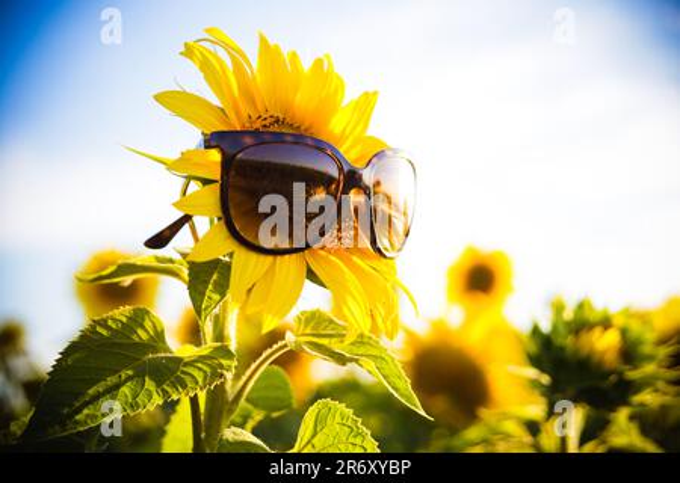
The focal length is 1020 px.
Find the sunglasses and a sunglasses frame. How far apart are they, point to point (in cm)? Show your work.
Sunglasses: at (306, 195), depth ≈ 47.0 cm
Sunglasses frame: at (266, 138), depth ≈ 46.3 cm
Difference in the image plane ≈ 3.1 cm
Depth difference = 47.0 - 46.3 = 0.7 cm
Straight-line distance = √(difference in the image plane² + depth difference²) = √(3.1² + 0.7²) = 3.2 cm
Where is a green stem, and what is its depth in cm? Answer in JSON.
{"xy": [219, 390], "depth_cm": 47.5}
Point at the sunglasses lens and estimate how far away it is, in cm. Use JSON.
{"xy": [278, 192], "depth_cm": 46.2}
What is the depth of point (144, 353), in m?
0.443
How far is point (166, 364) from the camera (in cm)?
43.3
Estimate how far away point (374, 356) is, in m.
0.465
